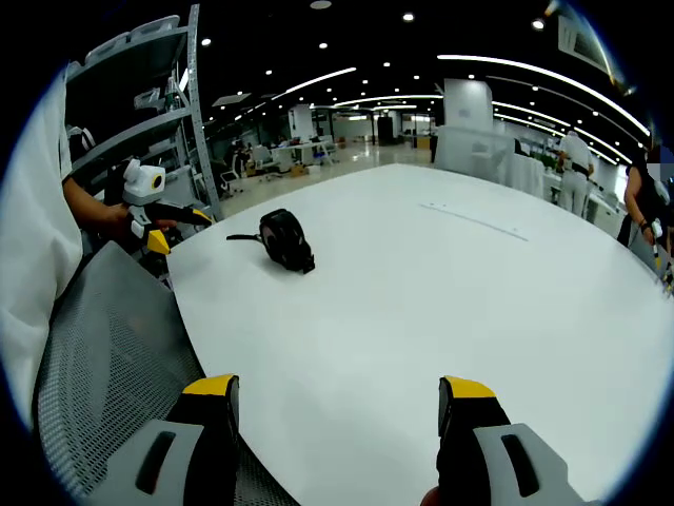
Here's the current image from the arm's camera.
[request] Can you tell if point x=321, y=330 is more than 520mm away from the camera?
[reply] No.
[request] Say how far the tape measure seen at x=284, y=237 is from point x=321, y=330. (in mm)
[reply] 153mm.
[request] Compute the depth of the tape measure seen at x=284, y=237 in camera coordinates. (in mm)
[reply] 321mm.
[request] Estimate the real-world distance between point x=199, y=352 and point x=404, y=374. (in mm)
[reply] 232mm.
[request] Distance between point x=313, y=127 and point x=343, y=459 please
(in mm)
[reply] 6500mm.
[request] Estimate the camera's range to point x=272, y=451. (in mm)
[reply] 130mm.
